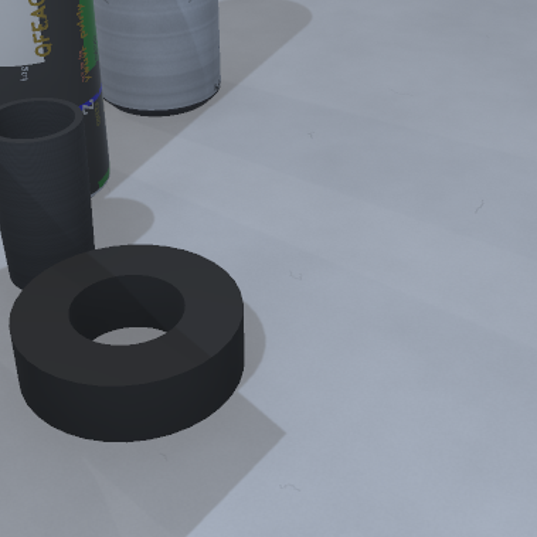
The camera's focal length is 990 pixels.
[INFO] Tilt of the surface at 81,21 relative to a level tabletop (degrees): 90°
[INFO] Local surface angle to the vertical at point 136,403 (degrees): 0°
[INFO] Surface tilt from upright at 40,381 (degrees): 0°
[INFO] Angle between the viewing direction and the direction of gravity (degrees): 55°
